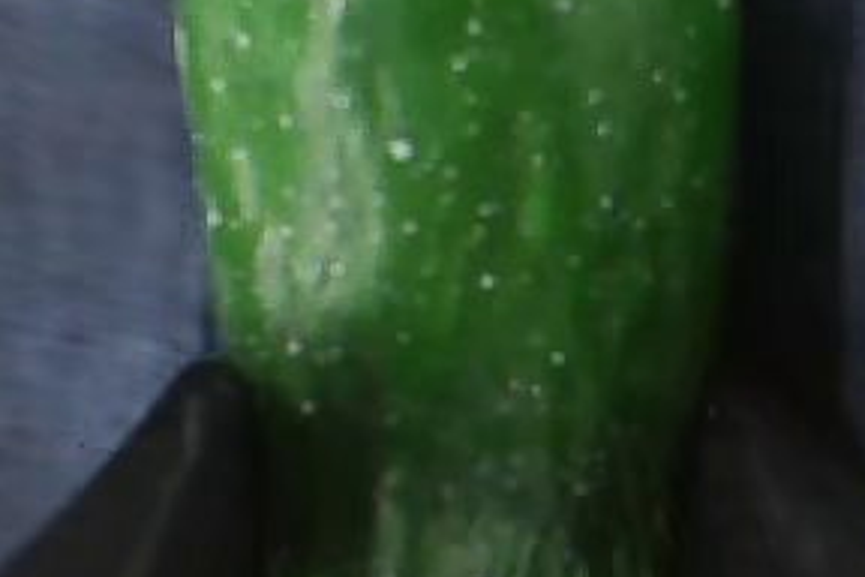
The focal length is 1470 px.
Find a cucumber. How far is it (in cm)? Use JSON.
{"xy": [455, 178], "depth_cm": 9.7}
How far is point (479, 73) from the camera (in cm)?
9.5
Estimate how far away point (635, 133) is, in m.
0.099
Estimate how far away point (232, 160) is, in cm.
10.3
